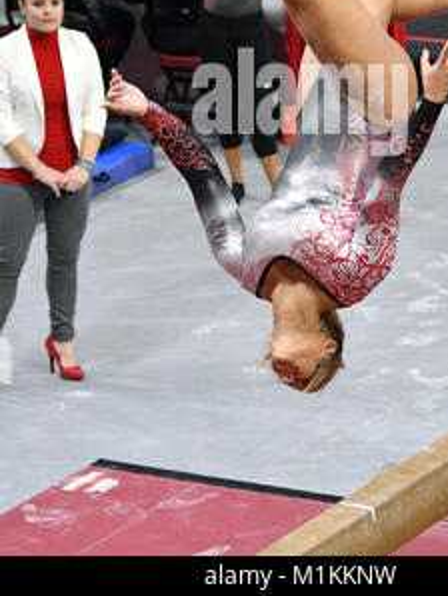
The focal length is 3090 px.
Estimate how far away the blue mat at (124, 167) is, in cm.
1341.4
